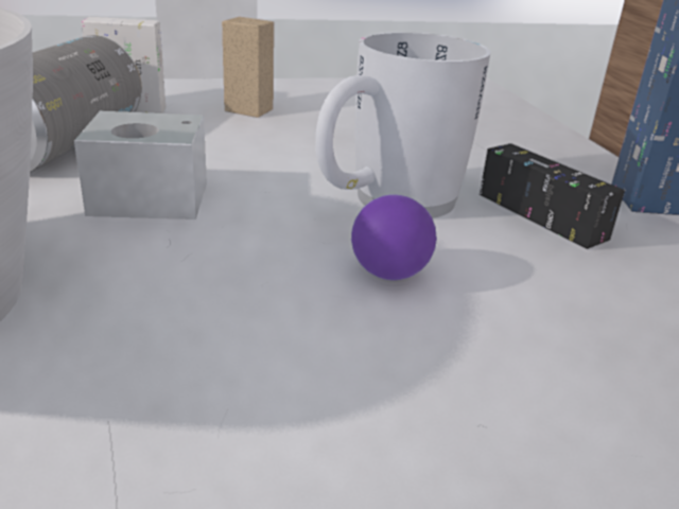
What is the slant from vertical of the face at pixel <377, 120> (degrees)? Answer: 2 degrees.
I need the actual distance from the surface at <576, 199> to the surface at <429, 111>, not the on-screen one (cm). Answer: 9.9 centimetres.
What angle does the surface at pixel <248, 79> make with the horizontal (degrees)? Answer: 90 degrees.
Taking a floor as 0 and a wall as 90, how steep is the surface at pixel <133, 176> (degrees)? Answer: 90 degrees.
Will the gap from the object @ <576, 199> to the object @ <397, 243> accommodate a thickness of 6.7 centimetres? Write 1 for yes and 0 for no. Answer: 1
